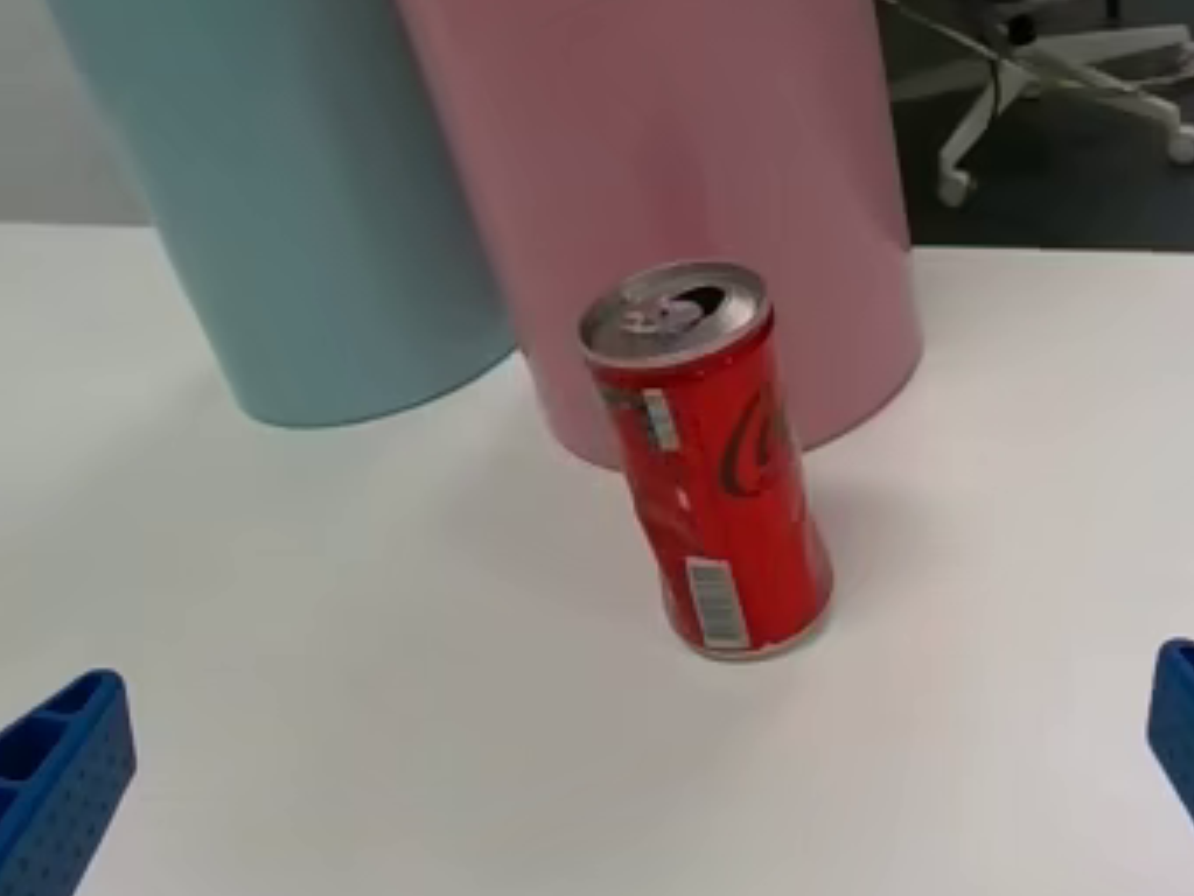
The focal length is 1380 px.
The breadth of the can at (712, 460) is about 4.6 cm.
At full length, the can at (712, 460) measures close to 11.3 cm.
The can at (712, 460) has a depth from the camera of 35.6 cm.
